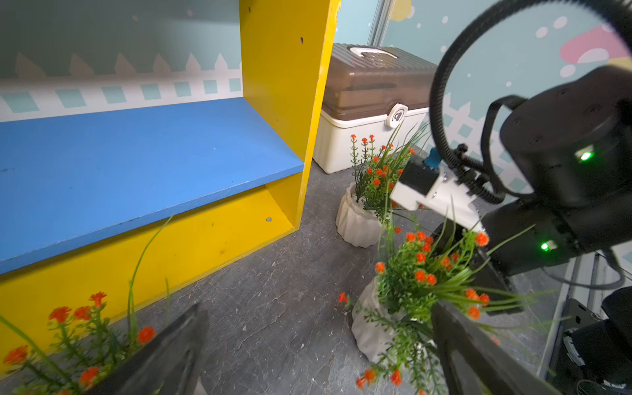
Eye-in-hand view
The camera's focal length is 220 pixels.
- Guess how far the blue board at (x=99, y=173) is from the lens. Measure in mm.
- 223 mm
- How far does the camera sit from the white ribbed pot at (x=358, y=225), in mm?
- 370 mm
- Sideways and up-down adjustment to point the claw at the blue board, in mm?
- 222 mm left, 2 mm up
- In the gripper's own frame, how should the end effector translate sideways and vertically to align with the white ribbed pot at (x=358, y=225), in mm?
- 67 mm right, 127 mm down
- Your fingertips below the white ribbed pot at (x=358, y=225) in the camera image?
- yes
